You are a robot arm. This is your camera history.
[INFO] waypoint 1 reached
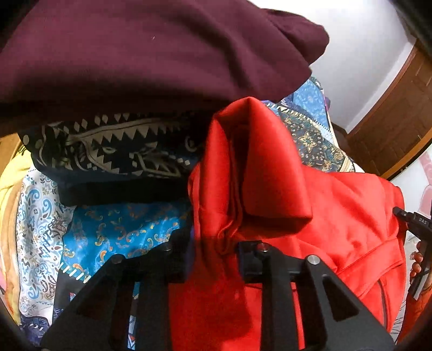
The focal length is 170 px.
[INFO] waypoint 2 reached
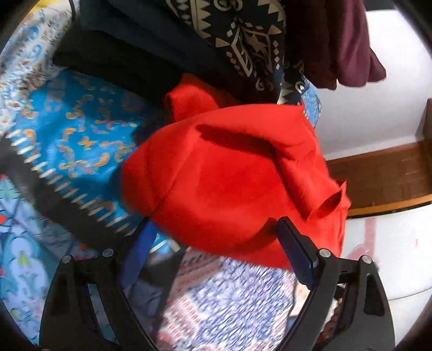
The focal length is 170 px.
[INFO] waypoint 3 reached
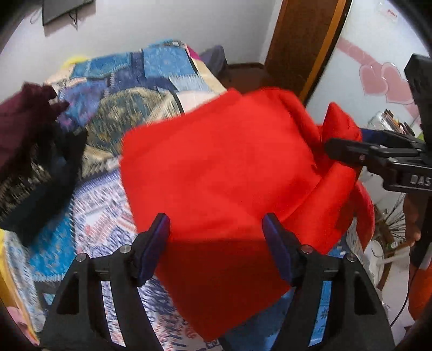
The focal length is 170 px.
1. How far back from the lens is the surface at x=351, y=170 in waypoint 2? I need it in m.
1.534
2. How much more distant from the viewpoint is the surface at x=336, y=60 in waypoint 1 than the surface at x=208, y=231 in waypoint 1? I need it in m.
0.796
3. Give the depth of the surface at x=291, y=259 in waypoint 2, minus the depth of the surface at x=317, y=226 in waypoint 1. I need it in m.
-0.063
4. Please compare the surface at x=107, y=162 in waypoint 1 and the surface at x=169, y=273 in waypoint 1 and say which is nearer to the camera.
surface at x=169, y=273 in waypoint 1
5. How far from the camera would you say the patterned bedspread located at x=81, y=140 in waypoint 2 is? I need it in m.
0.101
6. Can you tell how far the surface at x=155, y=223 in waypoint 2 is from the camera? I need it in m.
0.105
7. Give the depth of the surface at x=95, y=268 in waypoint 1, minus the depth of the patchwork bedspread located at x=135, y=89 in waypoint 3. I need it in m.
-0.166
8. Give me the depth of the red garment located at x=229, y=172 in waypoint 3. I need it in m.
0.147
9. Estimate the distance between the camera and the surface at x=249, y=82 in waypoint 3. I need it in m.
1.510
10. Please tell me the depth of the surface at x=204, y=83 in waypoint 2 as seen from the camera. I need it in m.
0.124
